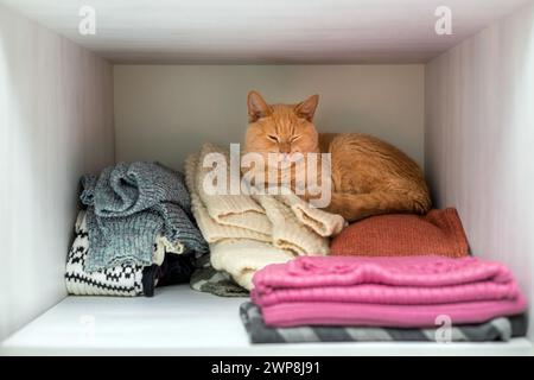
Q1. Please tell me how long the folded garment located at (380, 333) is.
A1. 0.38 m

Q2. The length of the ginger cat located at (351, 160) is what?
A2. 0.38 m

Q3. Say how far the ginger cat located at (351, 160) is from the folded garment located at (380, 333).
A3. 0.58 m

